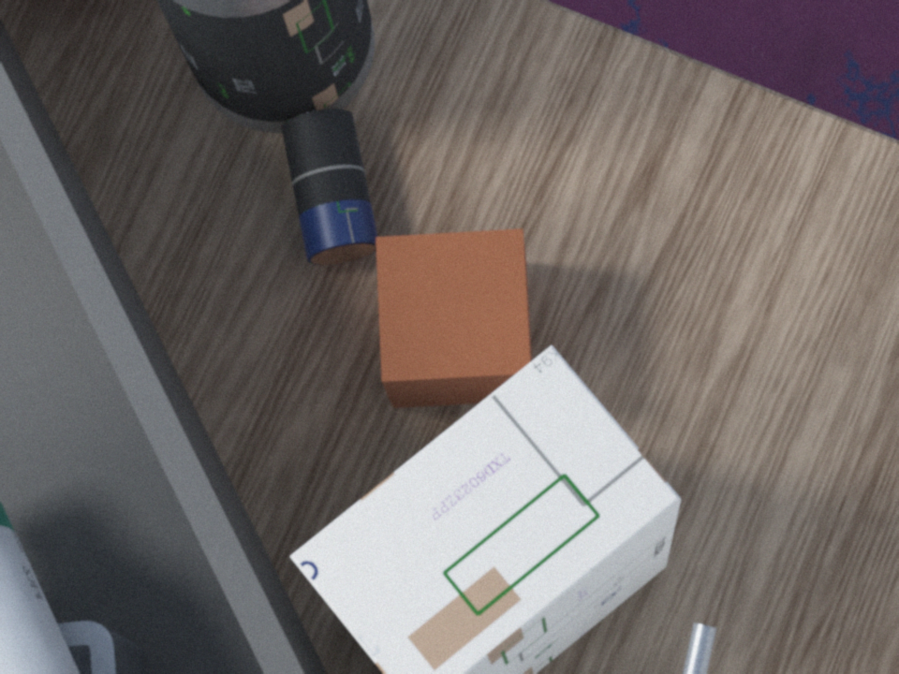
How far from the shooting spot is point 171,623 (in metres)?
0.922

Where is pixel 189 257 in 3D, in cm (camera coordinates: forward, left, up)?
(95.1, 9.3, 2.8)

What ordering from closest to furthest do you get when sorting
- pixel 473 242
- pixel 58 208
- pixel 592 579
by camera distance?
pixel 592 579 → pixel 58 208 → pixel 473 242

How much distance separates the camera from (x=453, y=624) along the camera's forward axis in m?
0.756

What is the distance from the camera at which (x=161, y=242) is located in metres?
0.953

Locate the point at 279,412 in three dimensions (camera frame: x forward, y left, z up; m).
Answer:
(0.938, 0.060, -0.027)

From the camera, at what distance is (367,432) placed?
935mm

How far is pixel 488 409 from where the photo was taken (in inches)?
30.24

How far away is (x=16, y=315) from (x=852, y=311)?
11.67 inches

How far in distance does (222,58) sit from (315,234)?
3.14 inches

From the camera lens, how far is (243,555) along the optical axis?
807 millimetres

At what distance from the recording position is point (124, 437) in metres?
0.936

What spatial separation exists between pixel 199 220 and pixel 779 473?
8.85 inches

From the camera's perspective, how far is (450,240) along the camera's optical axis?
2.940ft

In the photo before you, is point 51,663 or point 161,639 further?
point 161,639

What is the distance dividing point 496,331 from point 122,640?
161 mm

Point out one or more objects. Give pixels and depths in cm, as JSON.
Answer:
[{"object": "battery", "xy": [330, 186], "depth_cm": 92.7}]

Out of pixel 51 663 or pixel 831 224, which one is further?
pixel 831 224
